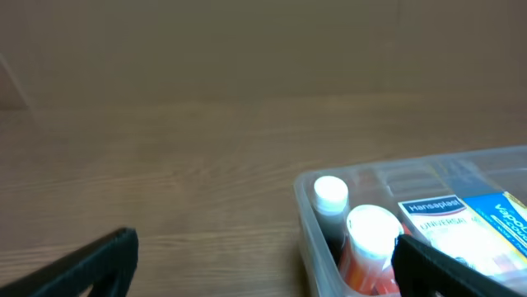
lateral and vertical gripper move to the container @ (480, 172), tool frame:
right: 25.9 centimetres / down: 9.3 centimetres
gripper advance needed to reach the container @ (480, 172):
20.2 centimetres
